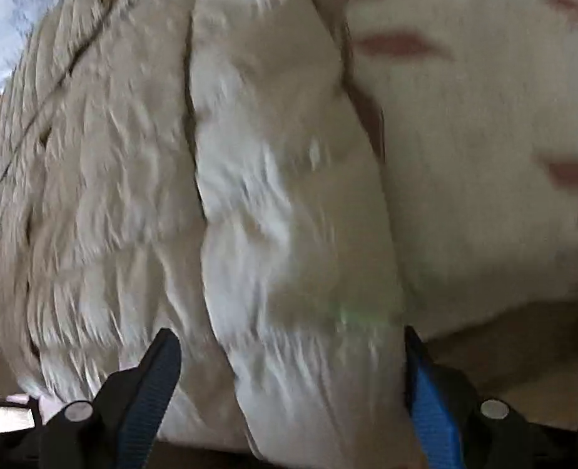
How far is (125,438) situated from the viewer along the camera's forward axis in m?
0.069

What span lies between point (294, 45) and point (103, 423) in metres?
0.132

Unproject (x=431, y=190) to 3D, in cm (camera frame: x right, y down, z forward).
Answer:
(4.2, -1.3, 10.6)

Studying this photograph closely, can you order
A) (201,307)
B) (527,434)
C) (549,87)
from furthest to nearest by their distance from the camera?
(201,307)
(549,87)
(527,434)

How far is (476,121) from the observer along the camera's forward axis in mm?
103

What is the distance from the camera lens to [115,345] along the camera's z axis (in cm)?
16.0

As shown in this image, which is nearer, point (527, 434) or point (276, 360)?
point (527, 434)

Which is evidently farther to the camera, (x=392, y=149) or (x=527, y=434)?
(x=392, y=149)

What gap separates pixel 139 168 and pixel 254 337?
0.101 metres

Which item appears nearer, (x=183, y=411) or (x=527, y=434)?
(x=527, y=434)

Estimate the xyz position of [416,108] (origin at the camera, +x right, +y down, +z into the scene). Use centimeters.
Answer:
(4.1, -4.1, 11.5)

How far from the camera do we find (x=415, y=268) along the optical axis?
0.345 feet

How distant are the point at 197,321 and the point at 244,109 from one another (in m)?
0.075

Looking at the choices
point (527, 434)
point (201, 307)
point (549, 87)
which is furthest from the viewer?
point (201, 307)

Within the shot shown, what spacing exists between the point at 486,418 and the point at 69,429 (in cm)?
8.9

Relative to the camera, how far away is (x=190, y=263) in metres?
0.138

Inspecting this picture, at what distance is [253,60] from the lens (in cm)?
13.0

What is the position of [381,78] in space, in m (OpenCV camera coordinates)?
(0.033, -0.056, 0.126)

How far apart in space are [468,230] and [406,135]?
37mm

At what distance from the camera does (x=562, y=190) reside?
85 millimetres

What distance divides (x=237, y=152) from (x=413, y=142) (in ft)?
0.187

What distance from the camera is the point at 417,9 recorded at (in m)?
0.126

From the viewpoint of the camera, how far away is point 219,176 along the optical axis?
13.1 centimetres
